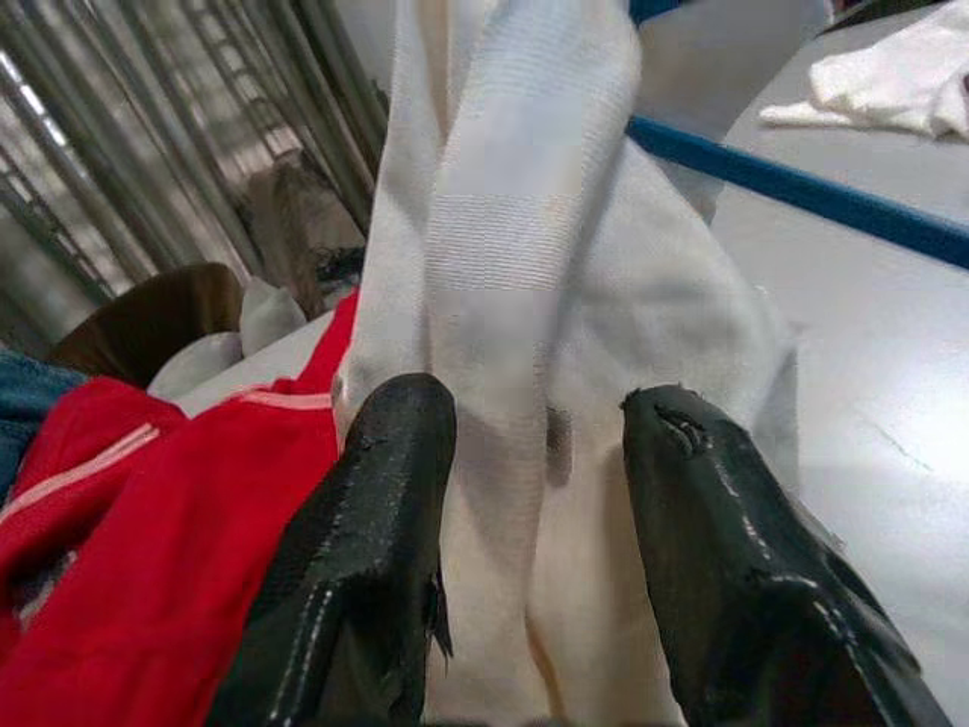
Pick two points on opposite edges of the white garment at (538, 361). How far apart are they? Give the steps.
Real span ≈ 8.3 cm
Endpoints: (345, 361), (791, 361)
Apparent span = 791 − 345 = 446 px
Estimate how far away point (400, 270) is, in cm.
12.1
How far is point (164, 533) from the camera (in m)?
0.234
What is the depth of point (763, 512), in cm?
6.5
